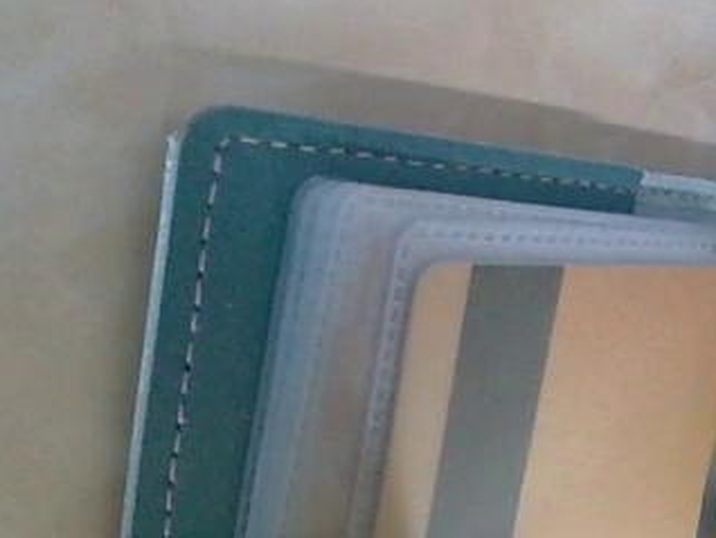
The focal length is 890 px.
- the point at (316, 190) z-depth: 8.5 centimetres
- the point at (383, 435) z-depth: 9.2 centimetres
- the point at (548, 239) z-depth: 10.0 centimetres
- the point at (613, 66) z-depth: 11.3 centimetres
